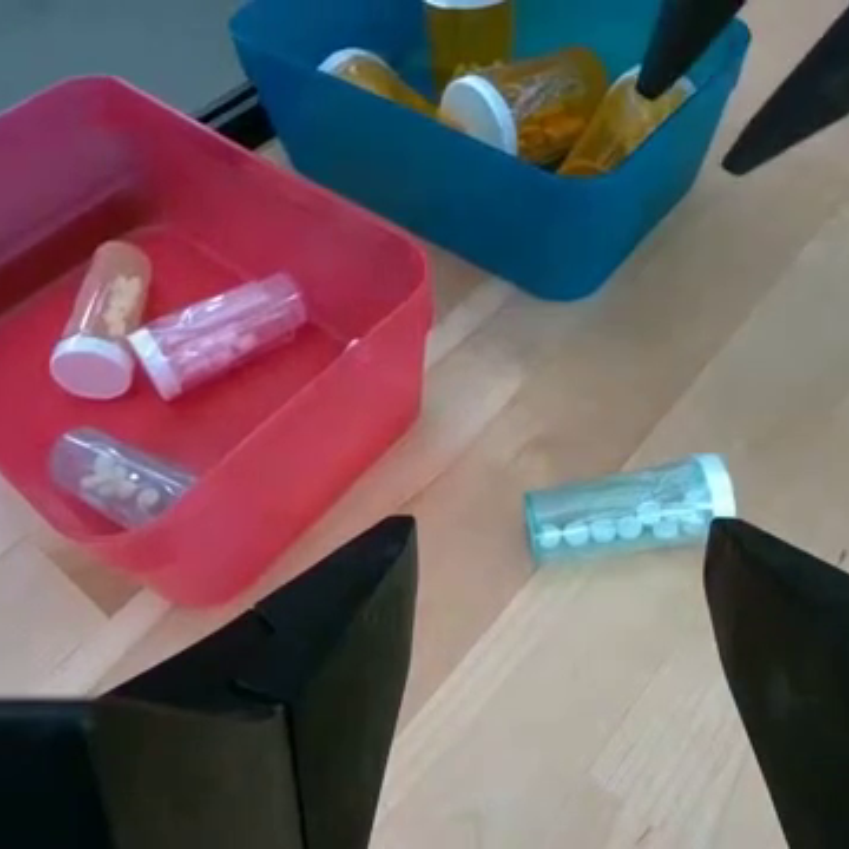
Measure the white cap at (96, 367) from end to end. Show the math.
Physical size ≈ 2.9 cm
Edges: (50, 360), (133, 374)
Size in the image = √((133 − 50)² + (374 − 360)²) = 84 px
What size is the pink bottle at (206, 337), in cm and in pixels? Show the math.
Physical size ≈ 6.2 cm
Edges: (145, 368), (299, 291)
Size in the image = √((299 − 145)² + (368 − 291)²) = 172 px
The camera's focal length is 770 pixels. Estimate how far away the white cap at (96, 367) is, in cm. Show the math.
Distance = focal length × physical size / size in the image = 770 × 2.9 / 84 = 26.6 cm
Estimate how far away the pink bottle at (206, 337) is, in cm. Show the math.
Distance = focal length × physical size / size in the image = 770 × 6.2 / 172 = 27.8 cm
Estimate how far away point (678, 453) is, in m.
0.27
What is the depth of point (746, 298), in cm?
31.4
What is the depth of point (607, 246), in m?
0.30
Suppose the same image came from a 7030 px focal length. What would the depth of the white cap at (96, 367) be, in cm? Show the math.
Distance = focal length × physical size / size in the image = 7030 × 2.9 / 84 = 242.7 cm
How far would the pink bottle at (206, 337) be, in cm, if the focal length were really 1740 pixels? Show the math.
Distance = focal length × physical size / size in the image = 1740 × 6.2 / 172 = 62.7 cm
